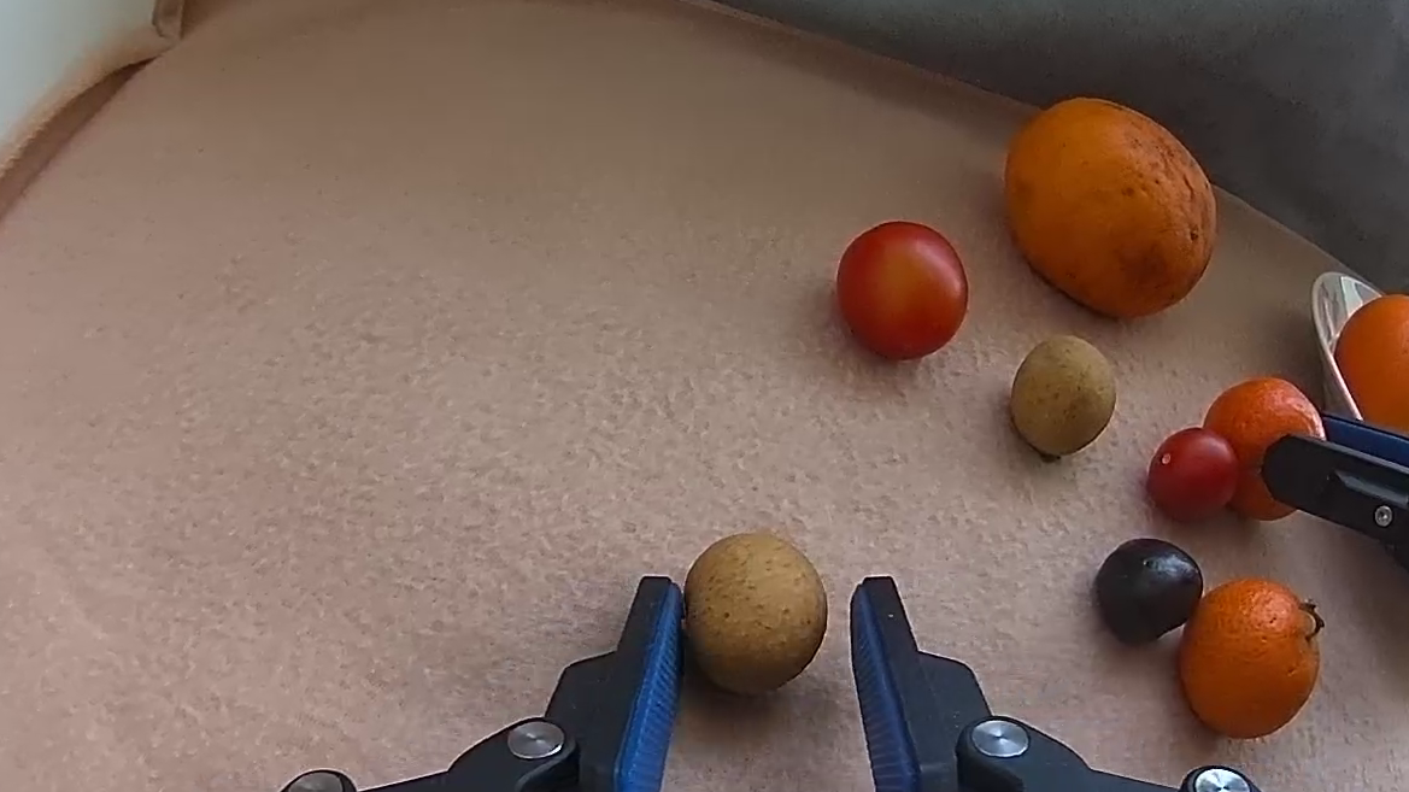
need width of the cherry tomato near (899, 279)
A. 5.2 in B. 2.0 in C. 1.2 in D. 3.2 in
C.

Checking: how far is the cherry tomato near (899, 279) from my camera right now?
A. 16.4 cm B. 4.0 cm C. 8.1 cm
A.

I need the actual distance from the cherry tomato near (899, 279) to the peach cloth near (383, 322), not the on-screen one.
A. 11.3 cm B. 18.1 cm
A.

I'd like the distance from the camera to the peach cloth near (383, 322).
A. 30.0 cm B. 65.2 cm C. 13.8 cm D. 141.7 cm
C.

